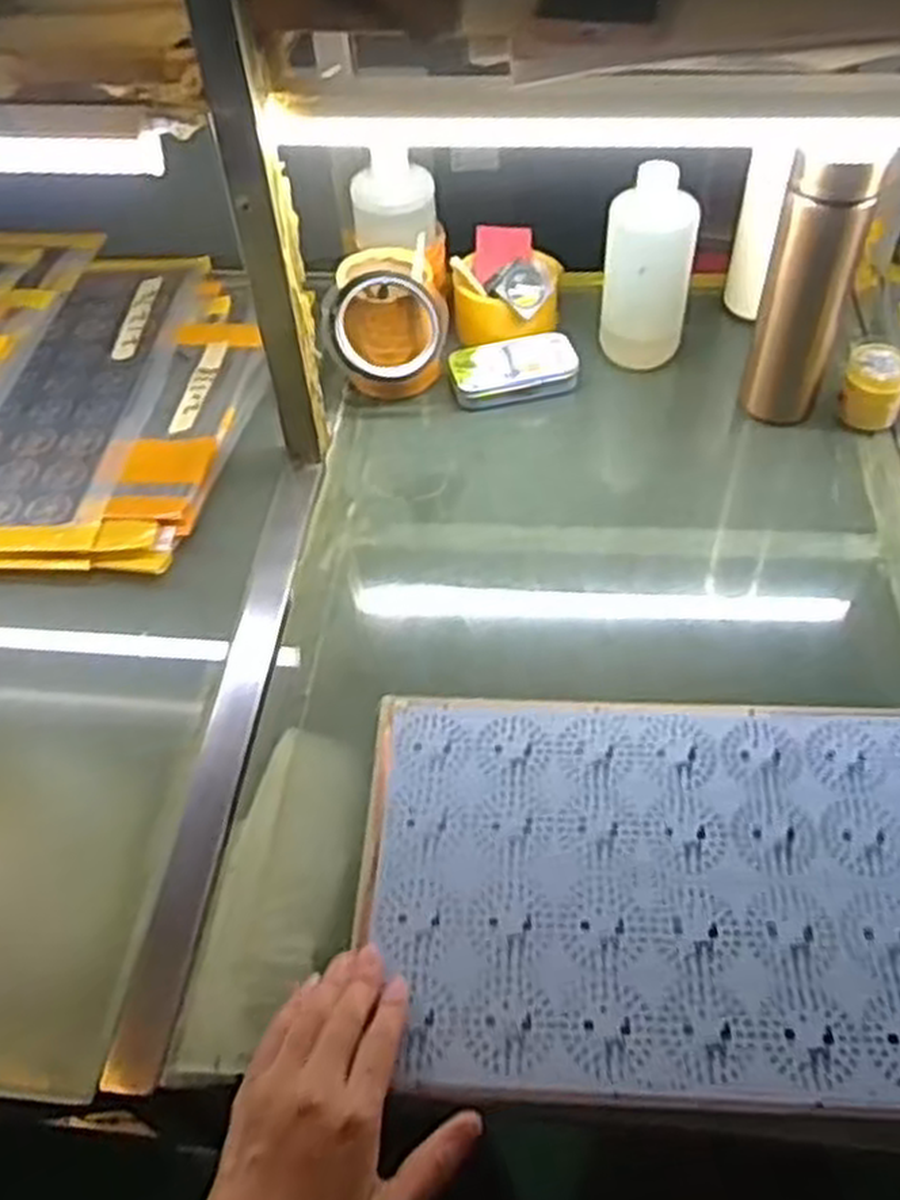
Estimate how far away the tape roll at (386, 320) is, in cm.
80.6
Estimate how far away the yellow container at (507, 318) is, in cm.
88.0
